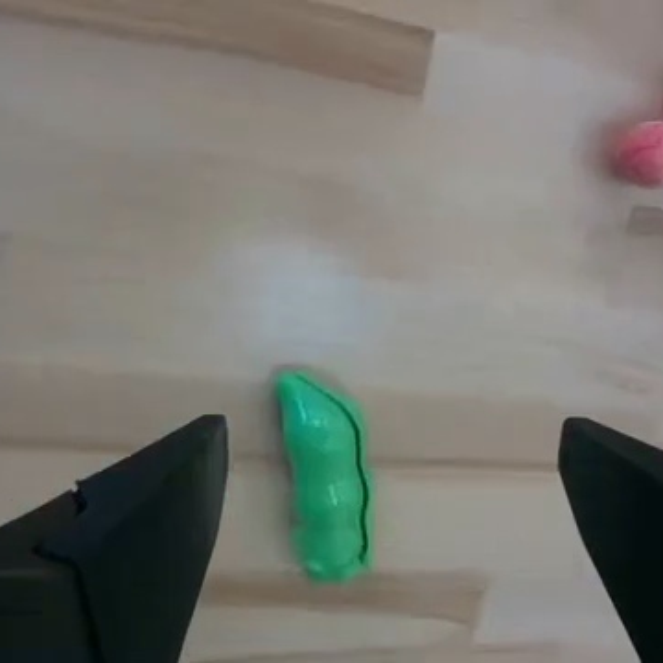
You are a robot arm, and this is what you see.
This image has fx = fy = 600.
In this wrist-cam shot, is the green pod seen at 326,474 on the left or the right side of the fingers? Left.
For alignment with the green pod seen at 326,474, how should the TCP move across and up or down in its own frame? 1.6 centimetres left, 7.1 centimetres down.
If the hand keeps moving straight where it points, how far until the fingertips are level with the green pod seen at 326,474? 10.1 centimetres.
